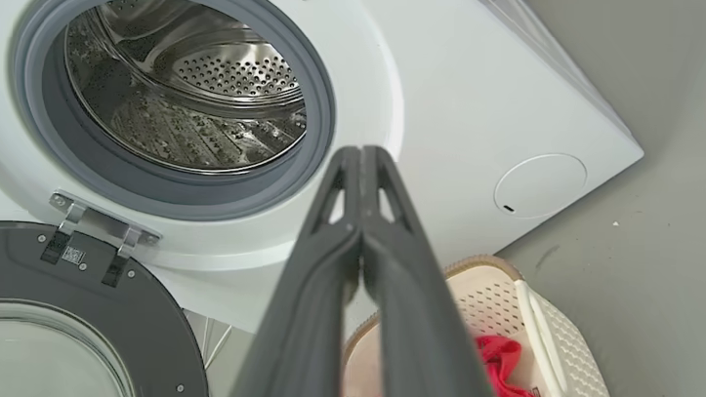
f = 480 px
From where the picture was taken, point <608, 235> is about 0.605 meters away.
Out of point <212, 21> and point <184, 268>, closest to the camera is point <184, 268>.
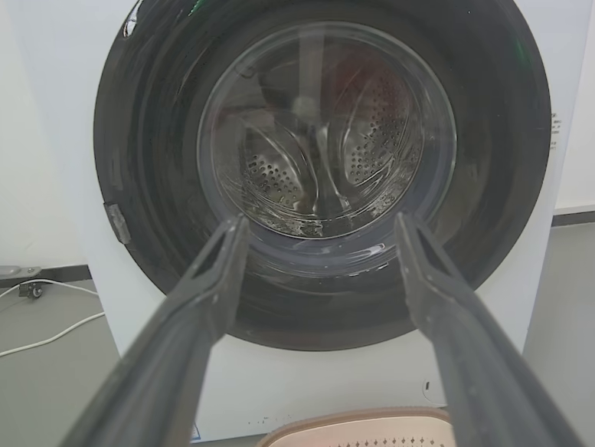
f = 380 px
From where the picture was taken, point <53, 194> is about 1.045 meters away.
Out of point <67, 98> and point <583, 257>, closest to the camera is point <67, 98>.
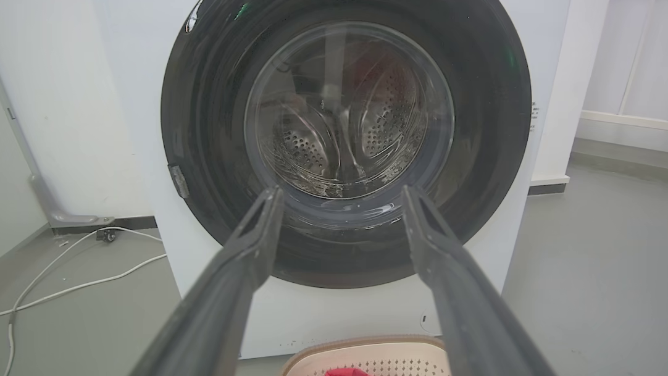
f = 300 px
From where the picture was taken, point <33, 307> is about 0.840 meters away.
Out of point <339, 84> and point <639, 213>, closest to the camera is point <339, 84>.
